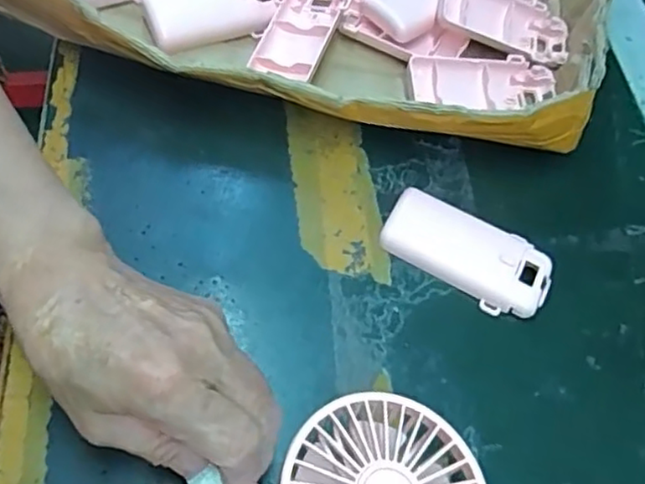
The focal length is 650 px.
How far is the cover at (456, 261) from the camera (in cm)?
36.9
